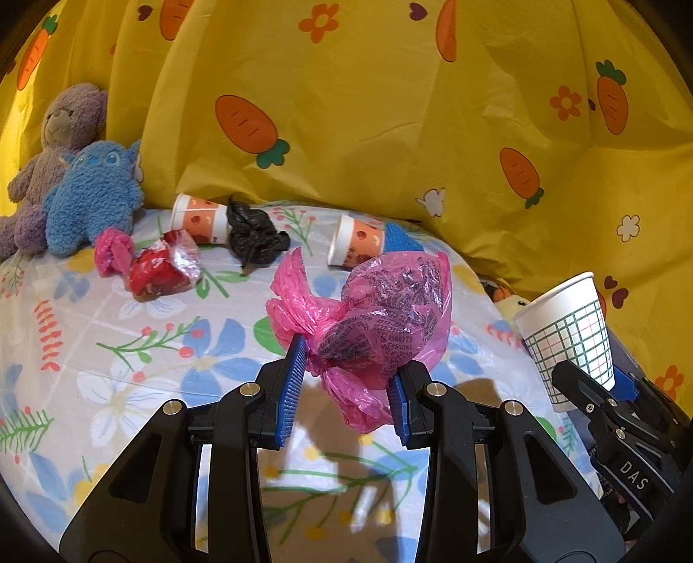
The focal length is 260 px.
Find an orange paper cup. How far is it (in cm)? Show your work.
Position in the image: (357, 241)
Edge pixels: (349, 267), (365, 223)
Size in the image = sqrt((365 - 349)**2 + (267 - 223)**2) = 47 px
True size ~ 6.2 cm
Depth = focal length * true size / size in the image = 260 * 6.2 / 47 = 34.3 cm
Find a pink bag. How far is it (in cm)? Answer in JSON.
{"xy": [390, 317], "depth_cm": 8.5}
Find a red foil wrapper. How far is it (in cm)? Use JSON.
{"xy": [167, 268], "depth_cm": 23.9}
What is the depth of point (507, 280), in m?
0.593
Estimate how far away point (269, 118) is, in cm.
38.8
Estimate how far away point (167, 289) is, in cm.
24.5
